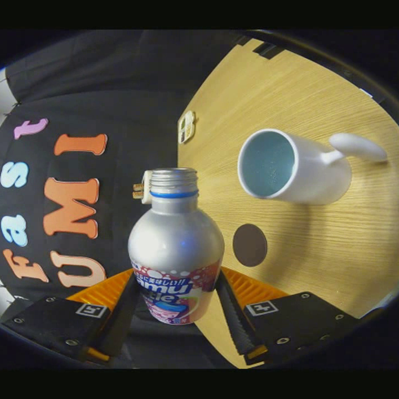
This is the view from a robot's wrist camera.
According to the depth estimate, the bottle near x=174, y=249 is 9cm from the camera.
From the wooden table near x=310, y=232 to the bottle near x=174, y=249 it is 14cm.
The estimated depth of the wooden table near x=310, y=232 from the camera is 16cm.
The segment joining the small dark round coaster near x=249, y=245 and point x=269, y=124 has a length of 19cm.
